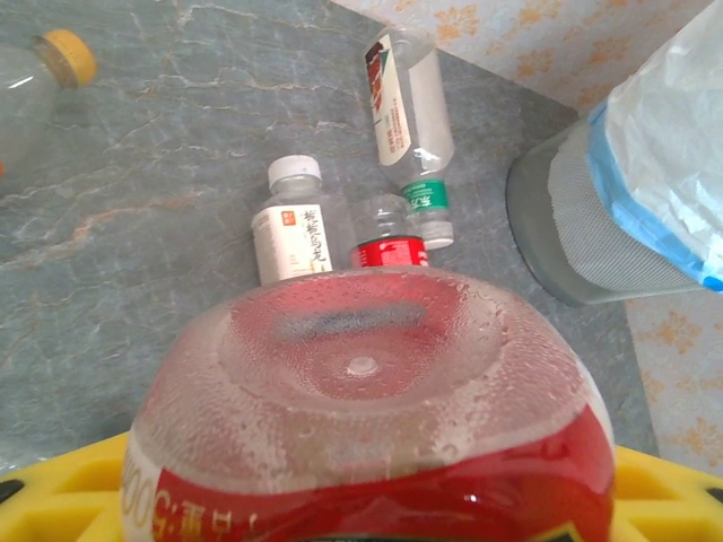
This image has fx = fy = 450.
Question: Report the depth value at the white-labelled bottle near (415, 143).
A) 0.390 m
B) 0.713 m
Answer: A

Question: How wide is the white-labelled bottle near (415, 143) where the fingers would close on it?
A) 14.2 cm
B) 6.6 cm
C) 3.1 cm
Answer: B

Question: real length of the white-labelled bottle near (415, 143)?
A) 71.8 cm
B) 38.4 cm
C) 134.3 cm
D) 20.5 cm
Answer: D

